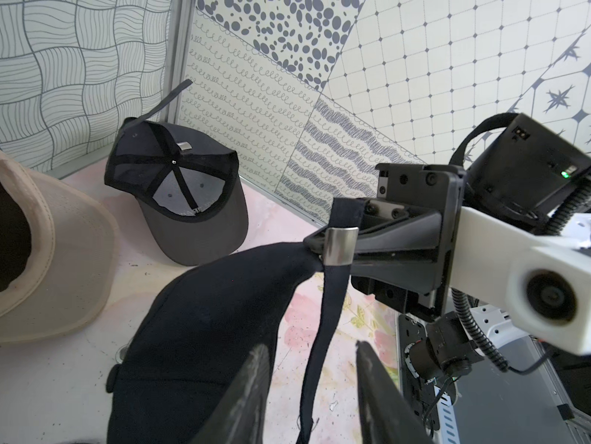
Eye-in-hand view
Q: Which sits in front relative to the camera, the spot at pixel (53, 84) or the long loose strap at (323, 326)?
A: long loose strap at (323, 326)
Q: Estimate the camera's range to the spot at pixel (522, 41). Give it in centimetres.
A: 41.4
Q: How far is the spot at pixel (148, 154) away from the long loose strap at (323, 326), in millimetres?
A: 514
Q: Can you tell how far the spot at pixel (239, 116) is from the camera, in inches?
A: 25.9
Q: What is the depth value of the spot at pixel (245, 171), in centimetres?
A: 75.2
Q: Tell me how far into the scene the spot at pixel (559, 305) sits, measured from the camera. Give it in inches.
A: 3.7
